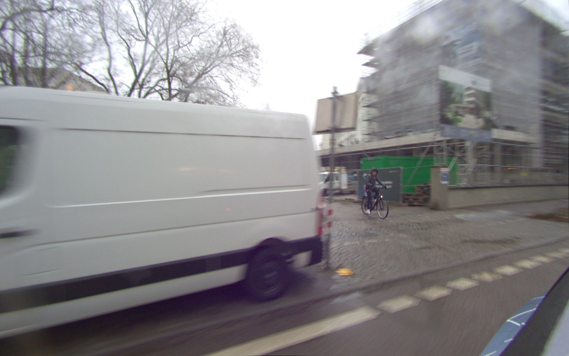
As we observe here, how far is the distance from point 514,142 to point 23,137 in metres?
41.8

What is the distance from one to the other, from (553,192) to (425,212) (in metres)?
13.5

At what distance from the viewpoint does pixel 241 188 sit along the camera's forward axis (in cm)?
362

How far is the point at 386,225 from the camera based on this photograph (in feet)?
30.1

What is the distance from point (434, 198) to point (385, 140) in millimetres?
22958

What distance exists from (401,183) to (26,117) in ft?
50.5

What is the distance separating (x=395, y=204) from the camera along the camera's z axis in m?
15.6

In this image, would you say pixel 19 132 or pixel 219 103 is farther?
pixel 219 103

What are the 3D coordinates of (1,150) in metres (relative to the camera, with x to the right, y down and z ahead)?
(-2.42, -0.20, 2.54)

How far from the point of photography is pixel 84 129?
2.83 metres

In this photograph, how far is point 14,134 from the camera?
256 cm

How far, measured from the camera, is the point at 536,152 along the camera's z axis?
101ft

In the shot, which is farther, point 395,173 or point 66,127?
point 395,173

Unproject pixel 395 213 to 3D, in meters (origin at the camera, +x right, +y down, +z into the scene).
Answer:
(4.61, 1.50, 11.83)

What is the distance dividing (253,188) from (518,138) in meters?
35.8

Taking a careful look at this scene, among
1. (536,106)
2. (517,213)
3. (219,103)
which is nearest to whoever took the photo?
(219,103)

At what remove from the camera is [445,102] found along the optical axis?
1448cm

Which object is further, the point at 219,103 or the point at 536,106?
the point at 536,106

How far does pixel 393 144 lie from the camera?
34180mm

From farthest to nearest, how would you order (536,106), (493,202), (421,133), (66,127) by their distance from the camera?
(536,106)
(421,133)
(493,202)
(66,127)

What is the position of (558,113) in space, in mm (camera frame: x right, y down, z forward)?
(38142, -8075, 40423)

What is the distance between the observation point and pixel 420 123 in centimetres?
3623

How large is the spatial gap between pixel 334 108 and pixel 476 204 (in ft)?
43.3
